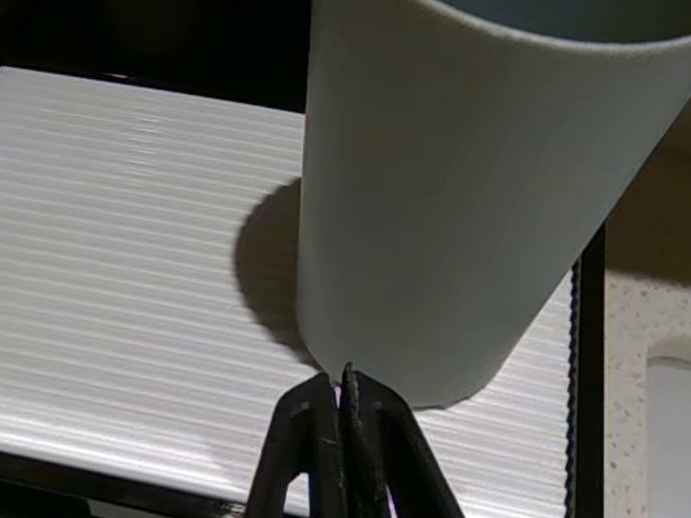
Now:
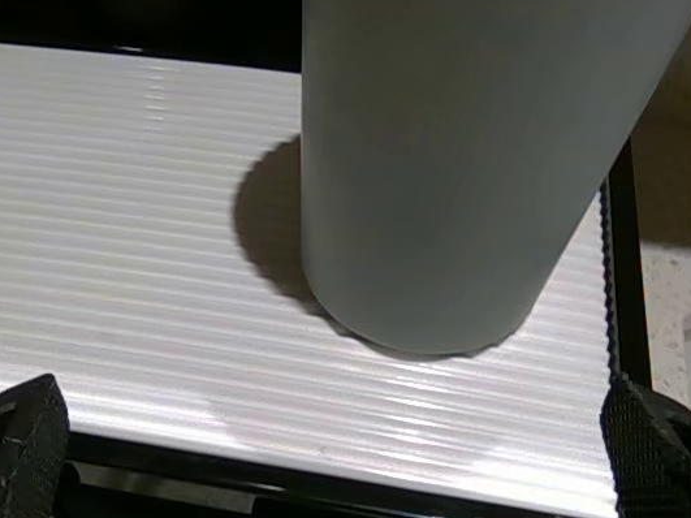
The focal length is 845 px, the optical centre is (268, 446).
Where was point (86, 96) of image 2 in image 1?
[97, 128]
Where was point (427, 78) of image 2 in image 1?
[412, 192]
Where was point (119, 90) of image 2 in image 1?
[128, 123]
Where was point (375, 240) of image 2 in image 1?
[361, 310]
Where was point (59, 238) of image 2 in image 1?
[71, 277]
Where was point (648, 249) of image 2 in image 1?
[621, 278]
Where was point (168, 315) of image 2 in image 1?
[171, 358]
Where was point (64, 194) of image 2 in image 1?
[76, 231]
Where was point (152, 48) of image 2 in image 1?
[161, 79]
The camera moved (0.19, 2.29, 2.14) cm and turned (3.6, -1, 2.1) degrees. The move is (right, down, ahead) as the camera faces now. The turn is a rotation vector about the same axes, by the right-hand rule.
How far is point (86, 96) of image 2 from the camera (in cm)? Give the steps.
In image 1: (97, 128)
Lens distortion: small
Without the rotation = (97, 128) rotated by (-3.6, 1, -2.1) degrees = (105, 194)
Parallax in y = 194 - 96 = 98 px
Pixels from centre = 194 - 446 = -252 px
Depth = (focal length · move down - pixels from centre · move ahead) / parallax = (845 · 2.29 - (-252) · 2.14) / 98 = (1935.05 - (-539.28)) / 98 = 2474.33 / 98 = 25.2 cm
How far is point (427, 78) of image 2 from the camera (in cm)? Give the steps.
In image 1: (412, 192)
Lens distortion: small
Without the rotation = (412, 192) rotated by (-3.6, 1, -2.1) degrees = (416, 243)
Parallax in y = 243 - 78 = 165 px
Pixels from centre = 243 - 446 = -203 px
Depth = (focal length · move down - pixels from centre · move ahead) / parallax = (845 · 2.29 - (-203) · 2.14) / 165 = (1935.05 - (-434.42)) / 165 = 2369.47 / 165 = 14.4 cm
